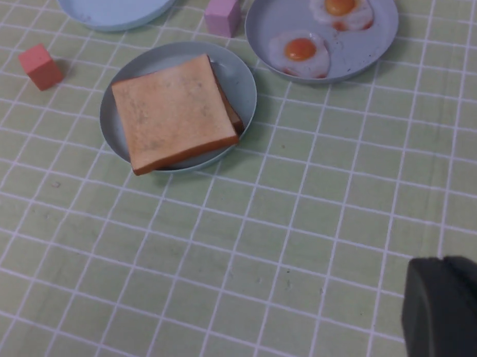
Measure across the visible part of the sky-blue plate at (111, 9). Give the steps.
Real span ≈ 15.0 cm
Edge pixels: (62, 9), (167, 9)
Apparent span = 167 − 62 = 105 px
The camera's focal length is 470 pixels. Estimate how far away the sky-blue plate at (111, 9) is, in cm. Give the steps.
Depth = focal length × real span ÷ apparent span = 470 × 15.0 ÷ 105 = 67.1 cm
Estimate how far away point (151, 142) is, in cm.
49.5
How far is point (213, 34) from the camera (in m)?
0.610
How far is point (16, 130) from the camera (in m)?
0.575
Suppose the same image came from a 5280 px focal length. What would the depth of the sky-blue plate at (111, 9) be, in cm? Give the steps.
Depth = focal length × real span ÷ apparent span = 5280 × 15.0 ÷ 105 = 754.3 cm
